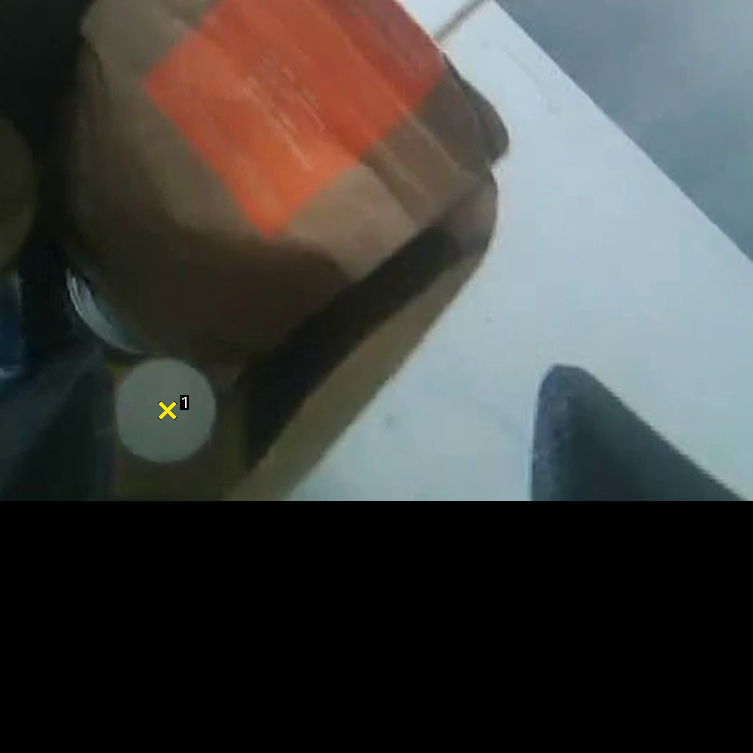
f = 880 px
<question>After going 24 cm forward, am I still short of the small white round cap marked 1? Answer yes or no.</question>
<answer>No.</answer>
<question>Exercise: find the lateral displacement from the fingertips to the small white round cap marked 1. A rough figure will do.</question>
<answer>Left: 5 cm.</answer>
